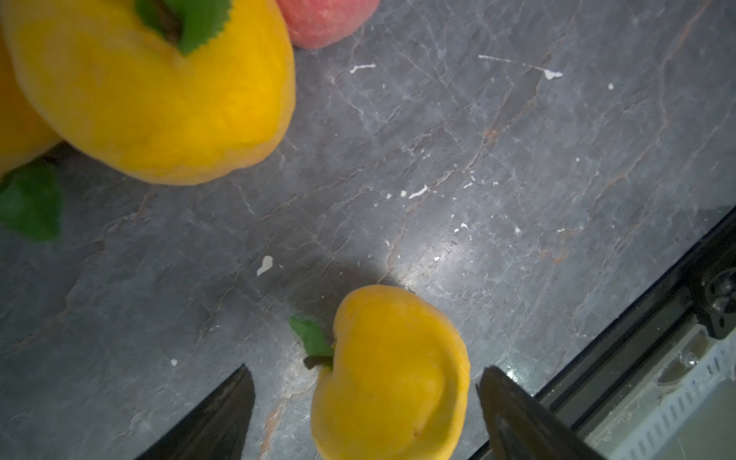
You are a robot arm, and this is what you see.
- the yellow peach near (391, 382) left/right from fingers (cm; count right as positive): 1
